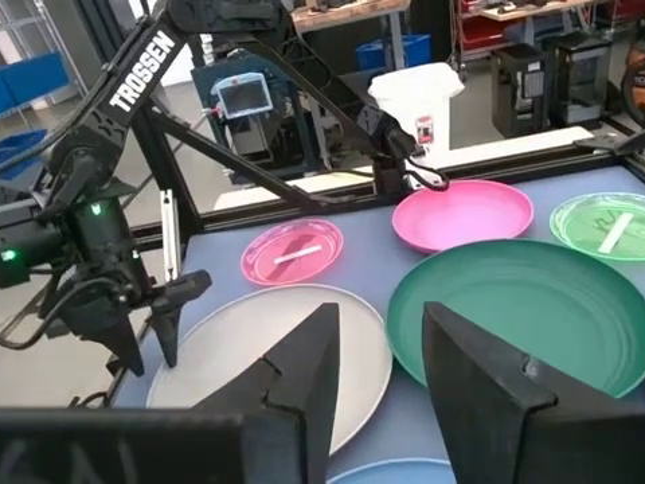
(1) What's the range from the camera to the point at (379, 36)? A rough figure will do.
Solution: Approximately 3.07 m.
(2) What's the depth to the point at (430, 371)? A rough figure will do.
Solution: Approximately 0.09 m.
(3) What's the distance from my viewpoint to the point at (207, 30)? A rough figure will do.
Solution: Approximately 0.47 m.
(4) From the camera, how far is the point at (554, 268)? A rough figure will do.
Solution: Approximately 0.48 m.
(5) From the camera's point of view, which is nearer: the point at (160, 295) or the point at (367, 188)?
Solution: The point at (160, 295).
